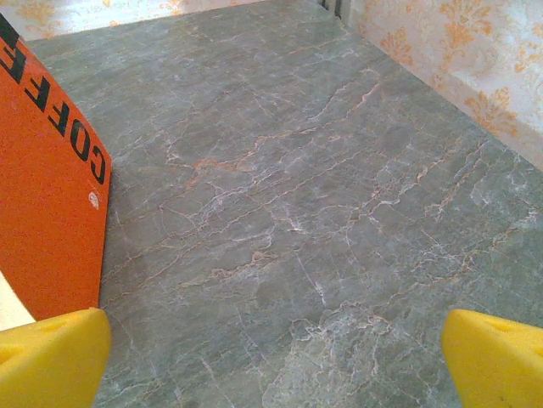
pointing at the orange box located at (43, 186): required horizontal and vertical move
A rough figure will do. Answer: Left: 0.10 m / up: 0.02 m.
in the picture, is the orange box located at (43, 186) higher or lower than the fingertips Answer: Higher.
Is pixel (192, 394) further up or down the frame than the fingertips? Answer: Down.
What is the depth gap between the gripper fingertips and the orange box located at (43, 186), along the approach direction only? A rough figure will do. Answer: 0.06 m.
